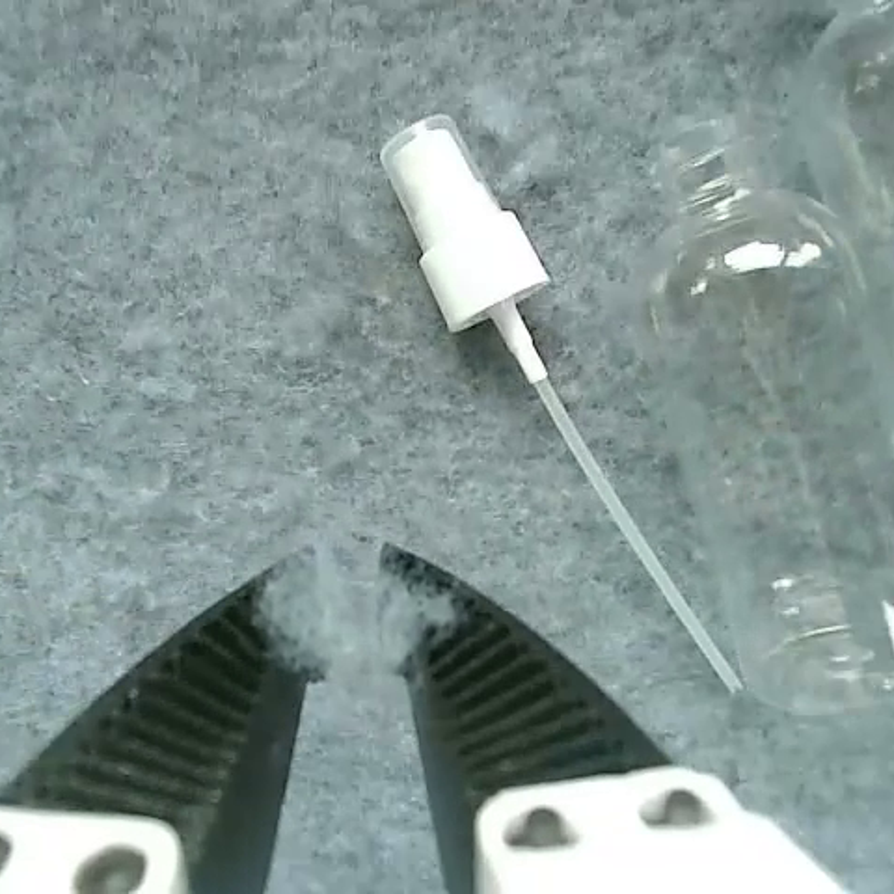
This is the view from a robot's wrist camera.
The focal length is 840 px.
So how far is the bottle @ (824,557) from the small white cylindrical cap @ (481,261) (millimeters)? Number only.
101
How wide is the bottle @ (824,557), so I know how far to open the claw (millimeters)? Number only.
43
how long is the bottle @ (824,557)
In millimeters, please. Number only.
135
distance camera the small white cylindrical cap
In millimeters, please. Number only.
168
